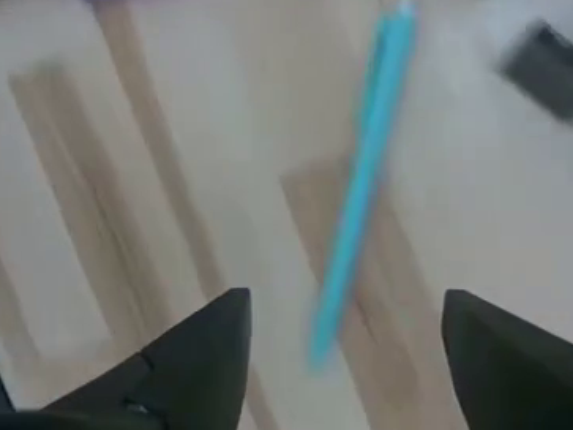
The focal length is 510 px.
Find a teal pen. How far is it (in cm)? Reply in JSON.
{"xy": [360, 169], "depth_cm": 19.0}
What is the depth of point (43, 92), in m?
0.200
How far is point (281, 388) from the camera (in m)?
0.205
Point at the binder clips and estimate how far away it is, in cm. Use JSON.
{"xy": [554, 65], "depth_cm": 17.9}
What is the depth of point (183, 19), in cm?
19.2
